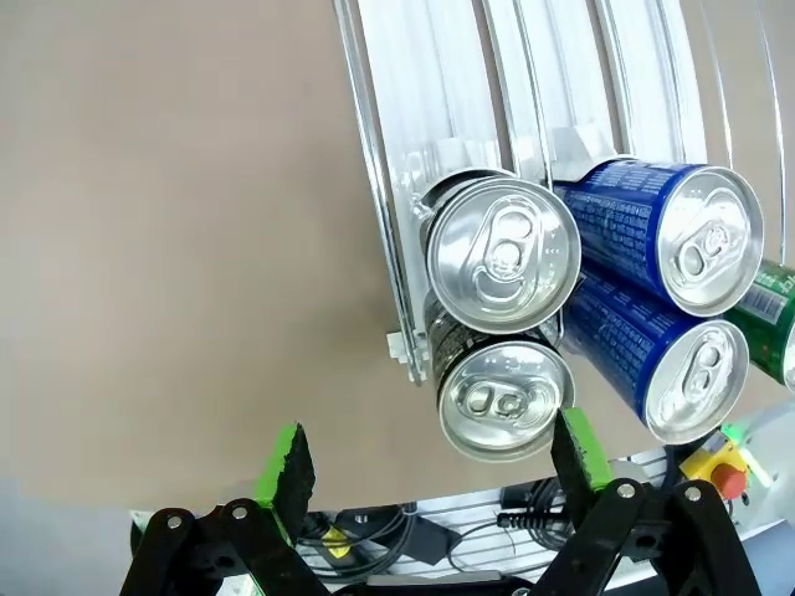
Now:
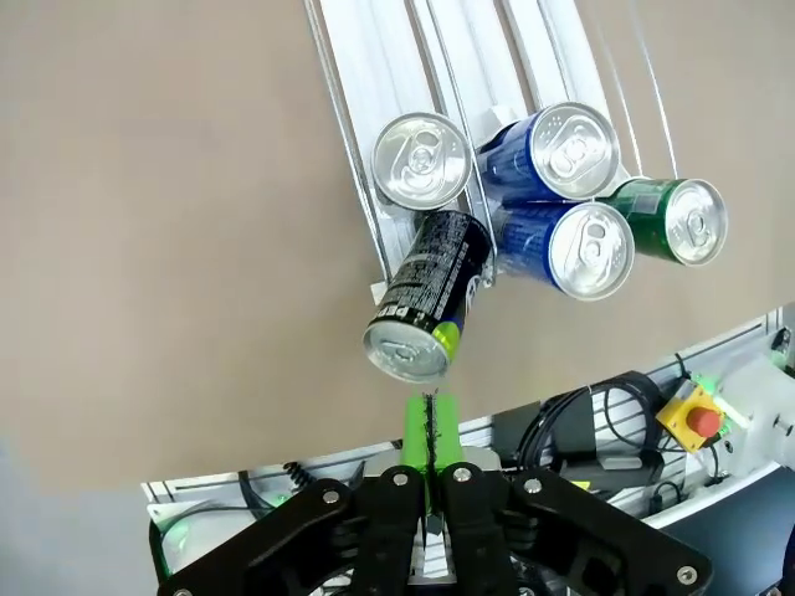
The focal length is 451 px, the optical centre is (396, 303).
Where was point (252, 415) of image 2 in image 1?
[239, 462]
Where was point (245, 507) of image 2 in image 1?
hidden
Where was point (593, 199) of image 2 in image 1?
[718, 315]
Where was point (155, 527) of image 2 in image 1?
[137, 528]
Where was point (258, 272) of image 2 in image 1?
[250, 306]
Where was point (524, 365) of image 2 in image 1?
hidden
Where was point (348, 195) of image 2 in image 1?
[365, 220]
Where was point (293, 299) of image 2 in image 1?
[292, 343]
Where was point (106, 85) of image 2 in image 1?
[75, 55]
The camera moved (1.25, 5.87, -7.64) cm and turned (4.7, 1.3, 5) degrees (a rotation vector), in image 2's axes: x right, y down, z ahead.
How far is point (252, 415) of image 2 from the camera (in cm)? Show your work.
Same point in image 1: (239, 462)
Lens distortion: too large to triangulate
Depth ≈ 38.2 cm
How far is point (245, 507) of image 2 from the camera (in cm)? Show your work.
Same point in image 1: hidden, so can't triangulate
Depth ≈ 54.9 cm
